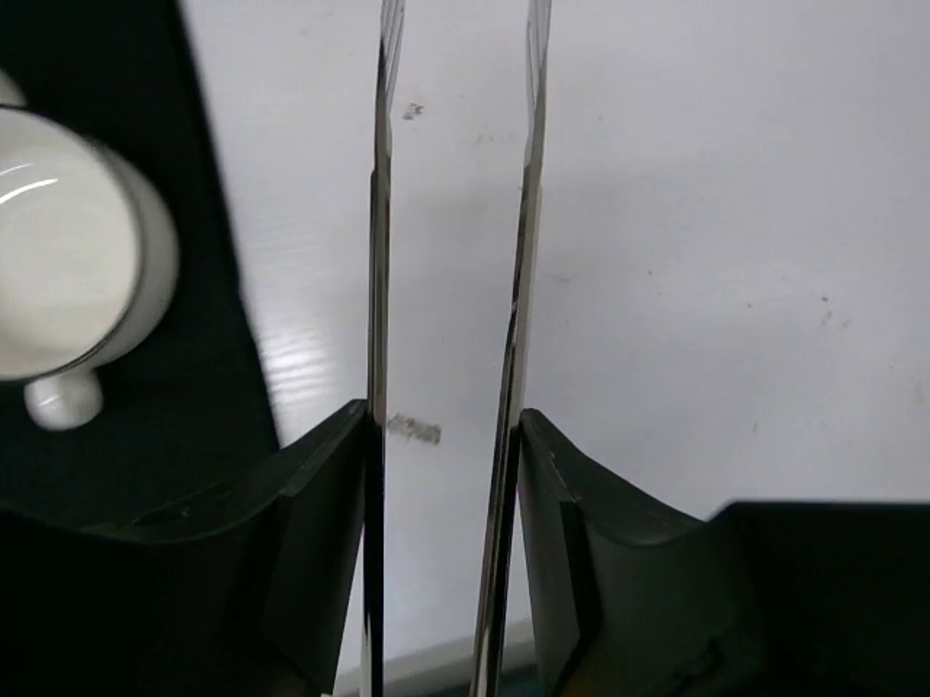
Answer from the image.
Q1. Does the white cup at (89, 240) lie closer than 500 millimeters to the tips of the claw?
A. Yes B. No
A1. A. Yes

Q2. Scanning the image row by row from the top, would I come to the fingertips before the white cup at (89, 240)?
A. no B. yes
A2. A. no

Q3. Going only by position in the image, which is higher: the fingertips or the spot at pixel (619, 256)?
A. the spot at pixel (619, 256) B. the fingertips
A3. A. the spot at pixel (619, 256)

